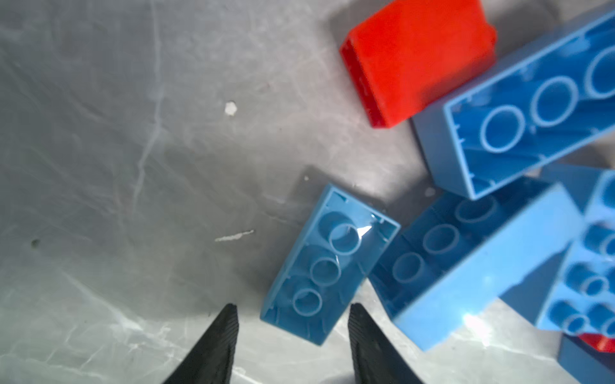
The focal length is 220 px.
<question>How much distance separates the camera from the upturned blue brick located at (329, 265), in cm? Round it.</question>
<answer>9 centimeters</answer>
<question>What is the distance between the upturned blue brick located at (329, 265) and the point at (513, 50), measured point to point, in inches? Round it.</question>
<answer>4 inches</answer>
